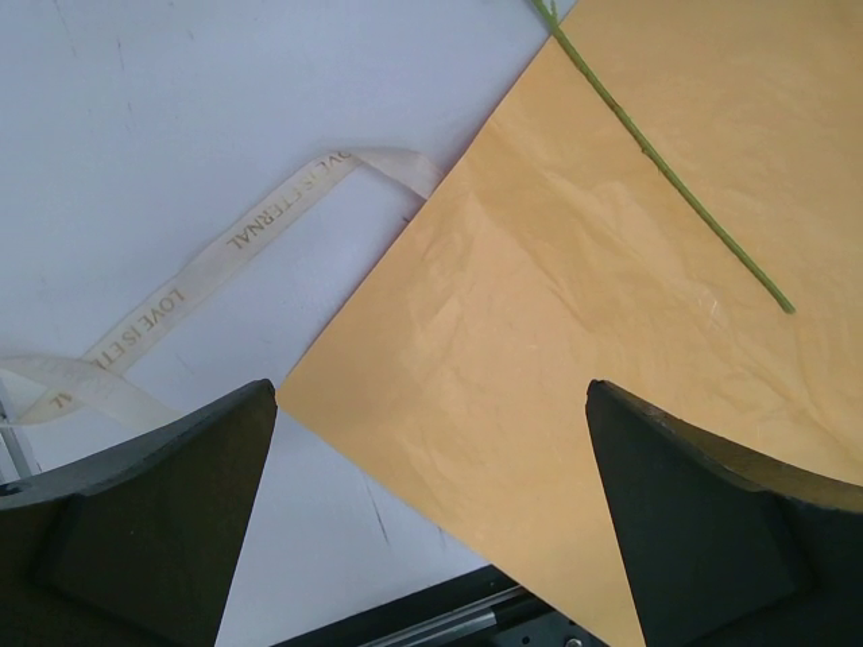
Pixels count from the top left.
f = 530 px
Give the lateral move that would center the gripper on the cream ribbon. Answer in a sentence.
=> Seen from the wrist camera, the cream ribbon is offset from the fingertips by 22.3 centimetres left.
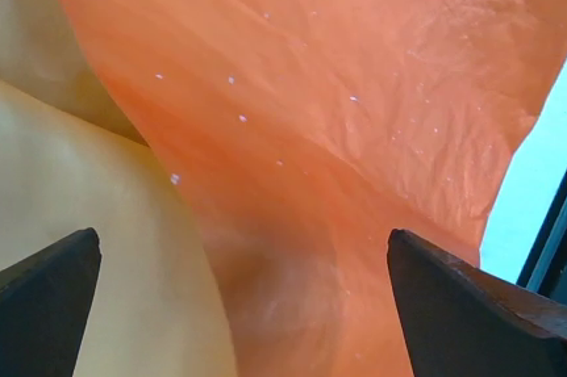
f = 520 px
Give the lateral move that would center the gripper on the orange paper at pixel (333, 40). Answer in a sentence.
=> Seen from the wrist camera, the orange paper at pixel (333, 40) is offset from the fingertips by 4.1 centimetres right.
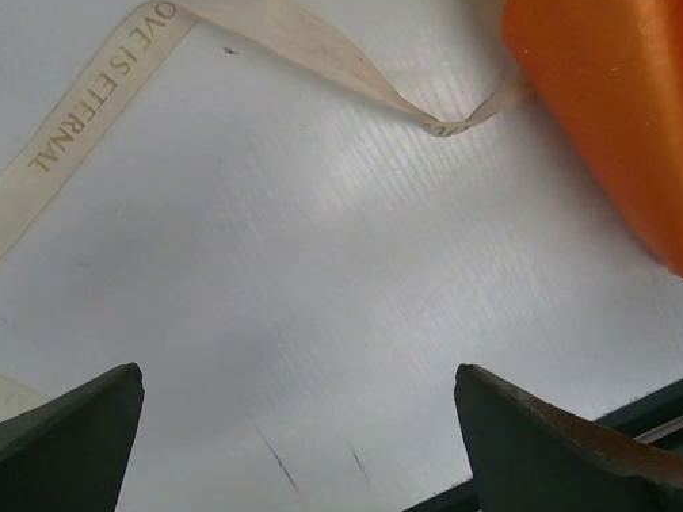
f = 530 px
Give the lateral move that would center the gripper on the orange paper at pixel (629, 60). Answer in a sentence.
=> Seen from the wrist camera, the orange paper is offset from the fingertips by 13.2 centimetres right.
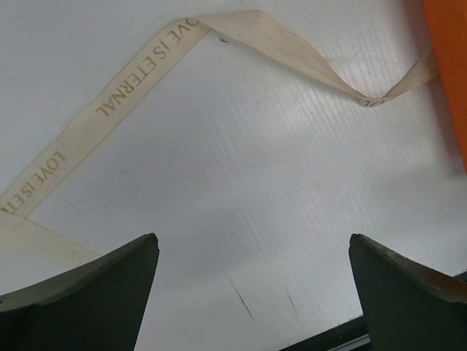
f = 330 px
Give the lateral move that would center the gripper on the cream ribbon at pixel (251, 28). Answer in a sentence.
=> Seen from the wrist camera, the cream ribbon at pixel (251, 28) is offset from the fingertips by 0.3 centimetres left.
